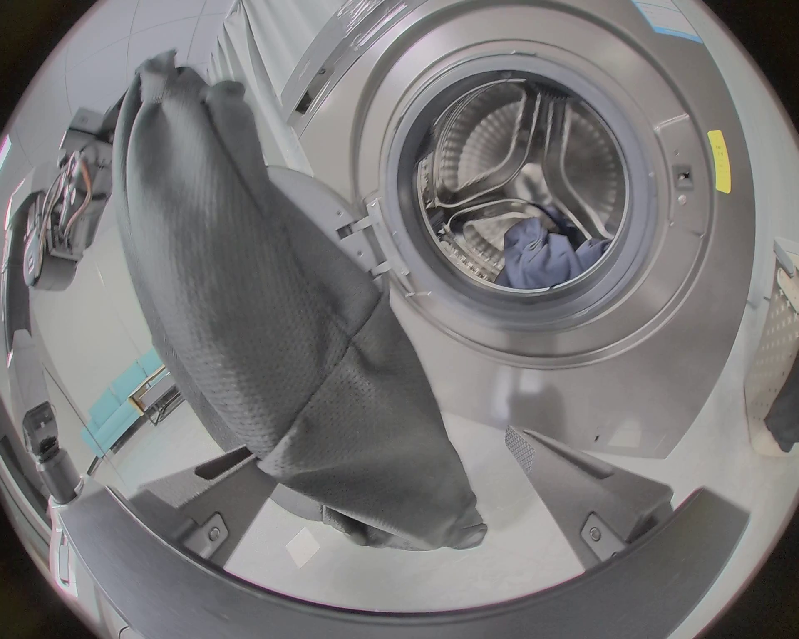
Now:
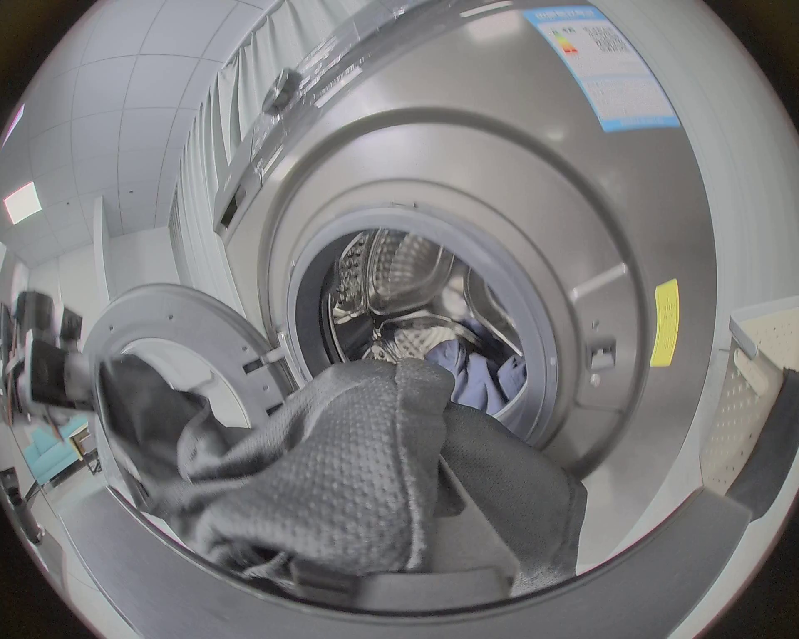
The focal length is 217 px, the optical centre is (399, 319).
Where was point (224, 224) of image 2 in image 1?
[299, 111]
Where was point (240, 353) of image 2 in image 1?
[334, 217]
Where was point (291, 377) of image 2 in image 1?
[379, 247]
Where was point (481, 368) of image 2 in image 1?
[563, 243]
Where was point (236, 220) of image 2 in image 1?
[317, 102]
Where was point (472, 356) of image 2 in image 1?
[552, 234]
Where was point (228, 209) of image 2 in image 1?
[304, 96]
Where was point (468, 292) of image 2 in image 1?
[546, 176]
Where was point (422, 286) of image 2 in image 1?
[495, 173]
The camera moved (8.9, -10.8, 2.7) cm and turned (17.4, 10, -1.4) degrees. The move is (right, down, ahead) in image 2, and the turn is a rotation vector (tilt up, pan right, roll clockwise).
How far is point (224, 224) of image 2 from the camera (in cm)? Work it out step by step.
In image 1: (299, 111)
Lens distortion: too large to triangulate
Depth by eye ≈ 29.9 cm
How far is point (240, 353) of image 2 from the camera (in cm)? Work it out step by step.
In image 1: (334, 217)
Lens distortion: too large to triangulate
Depth by eye ≈ 27.3 cm
